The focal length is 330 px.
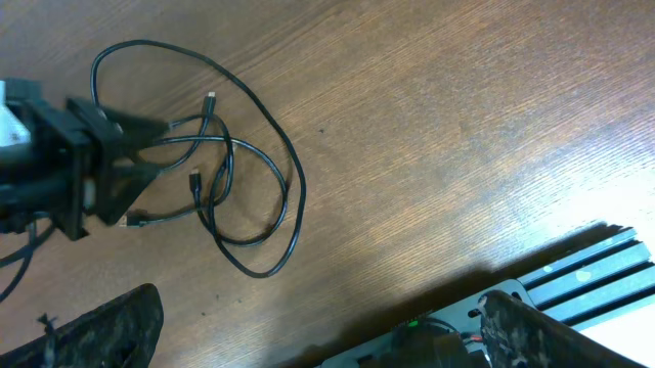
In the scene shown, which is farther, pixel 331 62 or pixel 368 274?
pixel 331 62

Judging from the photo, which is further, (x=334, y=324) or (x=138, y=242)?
(x=138, y=242)

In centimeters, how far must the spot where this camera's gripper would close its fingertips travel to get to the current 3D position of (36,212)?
24.0

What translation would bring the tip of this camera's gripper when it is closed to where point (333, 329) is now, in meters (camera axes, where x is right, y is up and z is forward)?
(0.009, -0.119, 0.252)

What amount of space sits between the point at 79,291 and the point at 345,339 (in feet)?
1.148

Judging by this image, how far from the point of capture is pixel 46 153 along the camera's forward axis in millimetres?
230

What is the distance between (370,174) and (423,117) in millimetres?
79

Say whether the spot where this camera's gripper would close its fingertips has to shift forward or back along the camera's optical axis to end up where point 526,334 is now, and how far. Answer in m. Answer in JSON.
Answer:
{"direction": "back", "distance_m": 0.020}

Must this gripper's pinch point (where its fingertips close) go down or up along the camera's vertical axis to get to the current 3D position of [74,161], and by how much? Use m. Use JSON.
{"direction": "up", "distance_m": 0.050}

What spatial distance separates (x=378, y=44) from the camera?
0.355 metres

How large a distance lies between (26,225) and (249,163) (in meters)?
0.202

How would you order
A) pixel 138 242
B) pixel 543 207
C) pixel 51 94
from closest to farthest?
1. pixel 543 207
2. pixel 138 242
3. pixel 51 94

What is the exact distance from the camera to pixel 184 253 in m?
0.394

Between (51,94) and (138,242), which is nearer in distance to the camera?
(138,242)

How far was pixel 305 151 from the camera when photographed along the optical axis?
1.201 ft

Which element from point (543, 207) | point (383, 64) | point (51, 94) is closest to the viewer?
point (543, 207)

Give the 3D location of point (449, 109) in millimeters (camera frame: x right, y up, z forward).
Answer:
(126, 74, 333)

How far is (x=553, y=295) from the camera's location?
0.934 ft

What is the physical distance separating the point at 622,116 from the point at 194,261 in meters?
0.458

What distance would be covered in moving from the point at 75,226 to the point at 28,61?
378 millimetres

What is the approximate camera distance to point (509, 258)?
1.024ft

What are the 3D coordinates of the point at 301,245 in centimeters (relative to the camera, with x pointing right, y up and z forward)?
(-2.5, -6.8, 36.0)

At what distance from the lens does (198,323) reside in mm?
383

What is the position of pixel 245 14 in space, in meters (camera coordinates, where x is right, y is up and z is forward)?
(-0.095, 0.202, 0.396)

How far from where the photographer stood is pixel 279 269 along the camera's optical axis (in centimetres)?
36.4

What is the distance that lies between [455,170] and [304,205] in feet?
0.526

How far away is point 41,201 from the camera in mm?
226
